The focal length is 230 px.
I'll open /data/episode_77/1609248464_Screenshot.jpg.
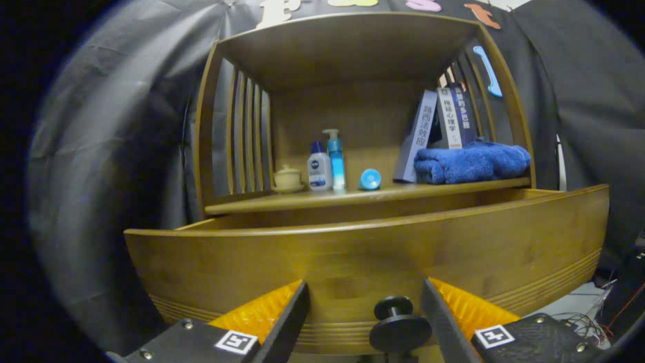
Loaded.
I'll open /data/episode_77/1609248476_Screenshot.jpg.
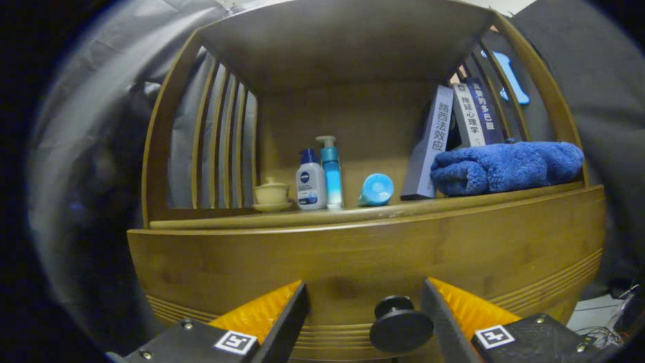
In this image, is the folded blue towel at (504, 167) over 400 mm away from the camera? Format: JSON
{"answer": false}
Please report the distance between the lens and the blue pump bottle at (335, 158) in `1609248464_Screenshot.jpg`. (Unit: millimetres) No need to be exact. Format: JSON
{"answer_mm": 576}
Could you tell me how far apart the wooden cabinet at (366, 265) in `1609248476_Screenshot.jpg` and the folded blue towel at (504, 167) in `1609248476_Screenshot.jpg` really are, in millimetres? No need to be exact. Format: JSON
{"answer_mm": 167}
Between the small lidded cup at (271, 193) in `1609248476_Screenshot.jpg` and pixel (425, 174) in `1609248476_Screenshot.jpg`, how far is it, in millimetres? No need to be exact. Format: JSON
{"answer_mm": 303}
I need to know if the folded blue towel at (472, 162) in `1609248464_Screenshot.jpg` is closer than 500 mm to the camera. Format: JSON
{"answer": true}
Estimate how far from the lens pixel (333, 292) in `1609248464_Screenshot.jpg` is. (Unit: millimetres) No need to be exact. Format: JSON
{"answer_mm": 148}
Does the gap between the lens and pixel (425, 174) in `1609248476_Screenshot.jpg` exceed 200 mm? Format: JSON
{"answer": true}
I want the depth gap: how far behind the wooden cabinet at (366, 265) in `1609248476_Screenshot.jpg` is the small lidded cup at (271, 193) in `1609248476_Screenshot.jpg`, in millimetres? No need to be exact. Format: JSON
{"answer_mm": 318}
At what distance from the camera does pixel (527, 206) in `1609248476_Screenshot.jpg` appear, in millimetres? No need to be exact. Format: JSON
{"answer_mm": 132}
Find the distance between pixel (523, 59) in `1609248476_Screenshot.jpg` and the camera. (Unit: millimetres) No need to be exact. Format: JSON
{"answer_mm": 186}
